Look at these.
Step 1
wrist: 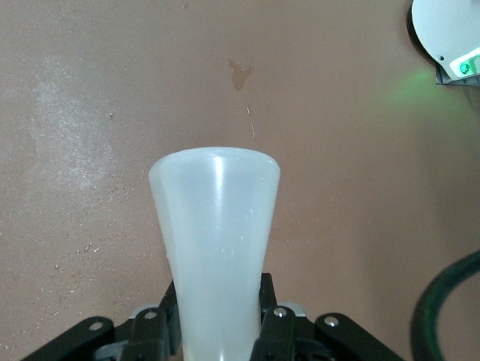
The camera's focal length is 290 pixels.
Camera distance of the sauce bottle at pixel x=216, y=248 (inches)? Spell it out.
five inches
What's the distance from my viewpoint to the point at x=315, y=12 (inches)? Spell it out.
sixteen inches
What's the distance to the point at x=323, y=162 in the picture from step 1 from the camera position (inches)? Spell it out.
fifteen inches
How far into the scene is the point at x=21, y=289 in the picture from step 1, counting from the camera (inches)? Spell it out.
nine inches
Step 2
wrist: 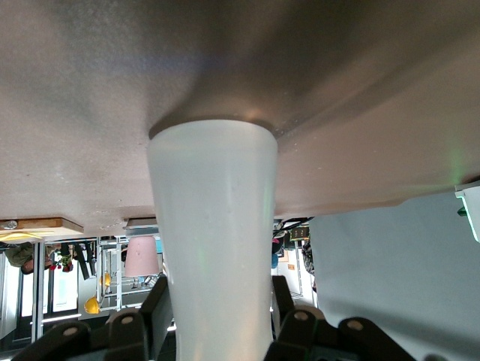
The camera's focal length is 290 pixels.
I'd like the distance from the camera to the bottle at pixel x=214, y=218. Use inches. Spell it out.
five inches
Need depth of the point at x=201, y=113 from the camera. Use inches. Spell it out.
five inches
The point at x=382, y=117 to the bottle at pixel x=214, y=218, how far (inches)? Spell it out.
four inches
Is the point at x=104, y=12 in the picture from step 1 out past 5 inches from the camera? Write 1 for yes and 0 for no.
1
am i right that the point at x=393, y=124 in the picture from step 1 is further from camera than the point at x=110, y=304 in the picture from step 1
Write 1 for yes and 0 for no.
1
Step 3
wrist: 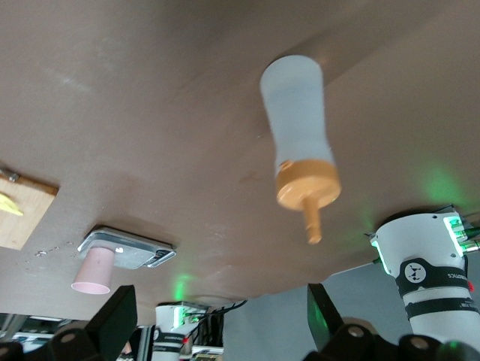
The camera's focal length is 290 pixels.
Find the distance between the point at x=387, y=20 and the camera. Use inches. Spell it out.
eleven inches
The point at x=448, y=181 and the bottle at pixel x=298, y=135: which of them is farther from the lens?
the point at x=448, y=181
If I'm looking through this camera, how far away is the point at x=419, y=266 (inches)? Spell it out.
twenty-one inches
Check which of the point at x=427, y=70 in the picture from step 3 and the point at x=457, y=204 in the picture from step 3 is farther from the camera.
the point at x=457, y=204 in the picture from step 3
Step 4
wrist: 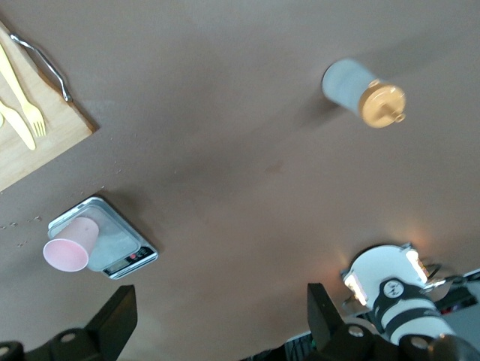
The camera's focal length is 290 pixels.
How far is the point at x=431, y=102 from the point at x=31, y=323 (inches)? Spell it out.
forty-four inches
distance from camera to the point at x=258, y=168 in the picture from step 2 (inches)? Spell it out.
five inches
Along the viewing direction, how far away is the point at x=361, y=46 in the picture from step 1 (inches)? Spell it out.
seventeen inches
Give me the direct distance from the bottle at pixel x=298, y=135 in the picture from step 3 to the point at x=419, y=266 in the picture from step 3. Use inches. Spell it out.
eighteen inches
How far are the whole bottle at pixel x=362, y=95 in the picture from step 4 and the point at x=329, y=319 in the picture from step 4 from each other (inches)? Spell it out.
twelve inches
